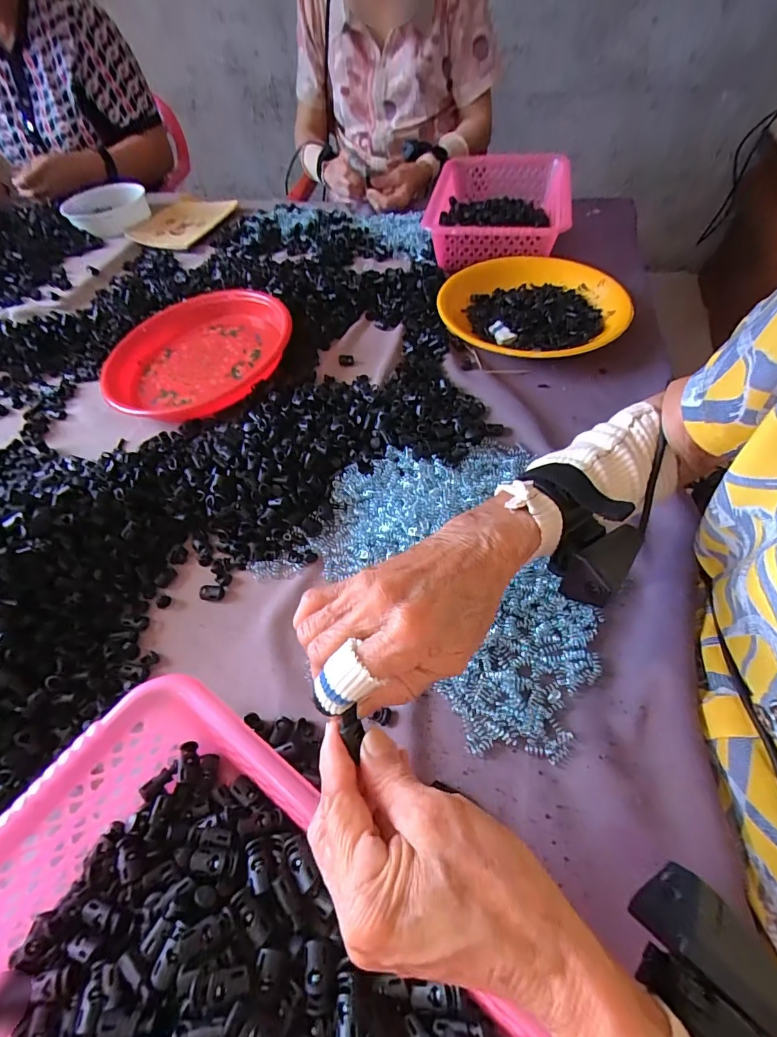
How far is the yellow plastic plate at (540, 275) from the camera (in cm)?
59.9
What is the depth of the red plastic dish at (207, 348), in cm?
58.6
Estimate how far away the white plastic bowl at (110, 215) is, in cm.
89.0
